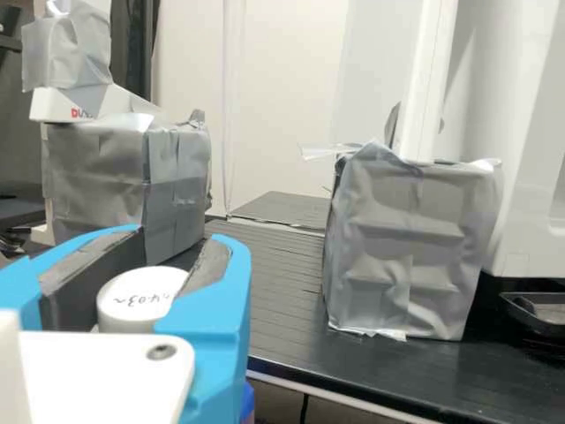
depth reading for the surface at (527, 384) (millimeters)	219
d(the surface at (474, 338), the surface at (500, 291)) (millimeters)	38
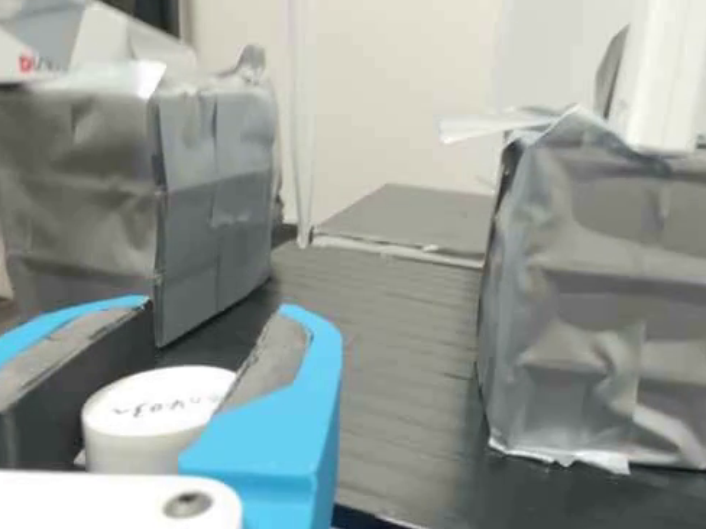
depth reading for the surface at (343, 518) (millimeters)	203
d(the surface at (394, 512), the surface at (36, 366)) (millimeters)	131
